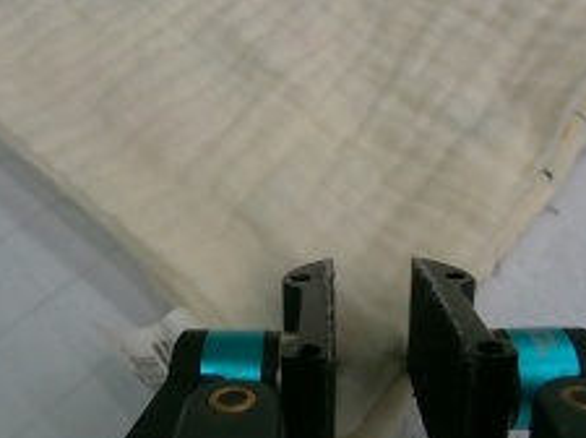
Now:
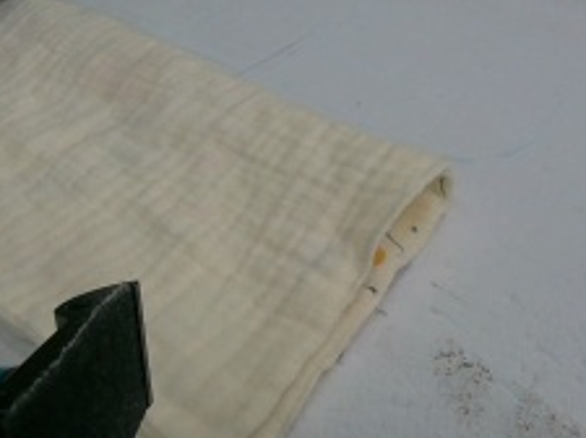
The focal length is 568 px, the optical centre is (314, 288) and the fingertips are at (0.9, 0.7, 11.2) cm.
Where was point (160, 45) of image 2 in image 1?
out of view
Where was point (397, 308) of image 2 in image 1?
[573, 207]
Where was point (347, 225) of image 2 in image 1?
[520, 79]
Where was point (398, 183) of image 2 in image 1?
out of view
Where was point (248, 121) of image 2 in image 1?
out of view
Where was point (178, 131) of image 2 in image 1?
out of view
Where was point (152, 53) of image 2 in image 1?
out of view
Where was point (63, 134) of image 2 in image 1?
out of view
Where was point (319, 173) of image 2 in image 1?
out of view
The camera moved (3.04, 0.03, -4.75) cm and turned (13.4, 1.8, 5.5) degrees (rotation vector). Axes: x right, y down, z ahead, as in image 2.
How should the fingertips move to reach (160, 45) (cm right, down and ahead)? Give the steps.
In image 1: out of view, so can't triangulate
Depth by eye ~ 26.1 cm
Right of the camera = (x - centre x) * depth / focal length = (160 - 314) * 26.1 / 568 = -7.1 cm
Down from the camera = (y - centre y) * depth / focal length = (45 - 288) * 26.1 / 568 = -11.2 cm
Offset = (right, down, depth) - fingertips = (-7.1, -11.2, 26.1) - (0.9, 0.7, 11.2) = (-8.0, -11.9, 14.9) cm
Would closing now pinch that exact spot? no
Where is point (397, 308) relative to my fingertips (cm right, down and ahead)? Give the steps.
In image 1: (573, 207)
Lens distortion: small
Corrected for the turn = (573, 207) rotated by (-13.4, -1.8, -5.5) degrees = (547, 317)
Disparity in x = 547 - 397 = 150 px
Pixels from centre = 547 - 314 = 233 px
Depth = (focal length * move right - pixels from centre * move ahead) / disparity = (568 * 3.04 - 233 * (-4.75)) / 150 = (1726.72 - (-1106.75)) / 150 = 2833.47 / 150 = 18.9 cm
Right of the camera = (x - centre x) * depth / focal length = (397 - 314) * 18.9 / 568 = 2.8 cm
Down from the camera = (y - centre y) * depth / focal length = (308 - 288) * 18.9 / 568 = 0.7 cm
Offset = (right, down, depth) - fingertips = (2.8, 0.7, 18.9) - (0.9, 0.7, 11.2) = (1.9, 0.0, 7.7) cm
Would closing now pinch that exact spot? no
